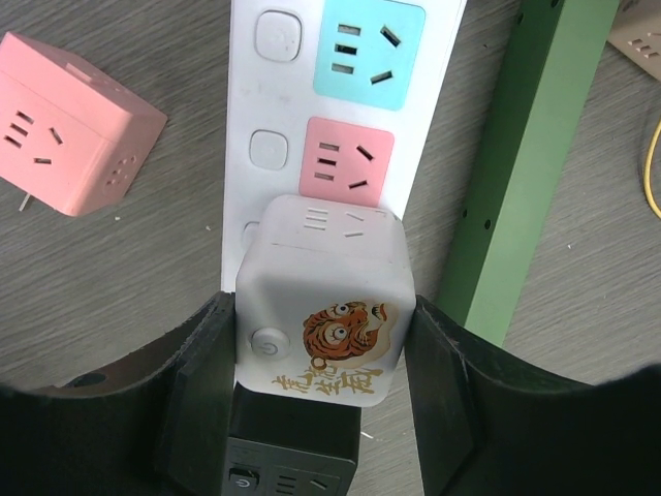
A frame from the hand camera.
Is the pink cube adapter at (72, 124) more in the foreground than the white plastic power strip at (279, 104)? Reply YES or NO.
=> NO.
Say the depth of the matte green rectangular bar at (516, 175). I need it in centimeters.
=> The camera is 21 cm from the matte green rectangular bar at (516, 175).
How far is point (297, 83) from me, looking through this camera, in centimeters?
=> Roughly 14 cm.
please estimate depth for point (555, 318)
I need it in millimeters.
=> Estimated at 288 mm.
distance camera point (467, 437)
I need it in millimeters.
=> Looks like 72 mm.
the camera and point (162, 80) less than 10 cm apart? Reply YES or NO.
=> NO.
